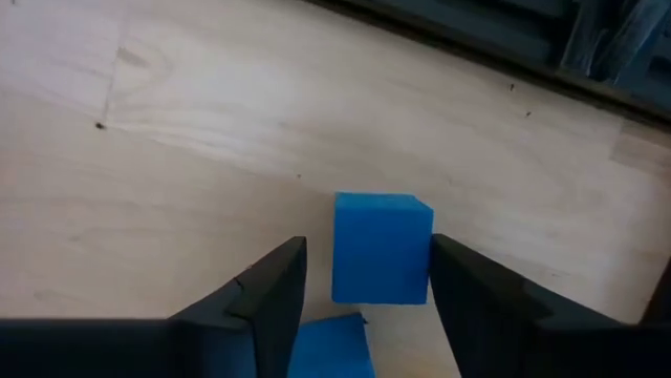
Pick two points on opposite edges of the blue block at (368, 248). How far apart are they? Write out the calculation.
Real size ≈ 2.9 cm
Opposite edges: (333, 247), (428, 250)
Size in the image = √((428 - 333)² + (250 - 247)²) = 95 px
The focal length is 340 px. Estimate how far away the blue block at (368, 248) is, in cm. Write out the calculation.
Depth = focal length × real size / size in the image = 340 × 2.9 / 95 = 10.4 cm
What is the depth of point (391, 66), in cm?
12.3
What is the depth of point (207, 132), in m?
0.127
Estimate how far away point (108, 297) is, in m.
0.135
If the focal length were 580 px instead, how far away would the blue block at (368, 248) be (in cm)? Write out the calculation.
Depth = focal length × real size / size in the image = 580 × 2.9 / 95 = 17.7 cm
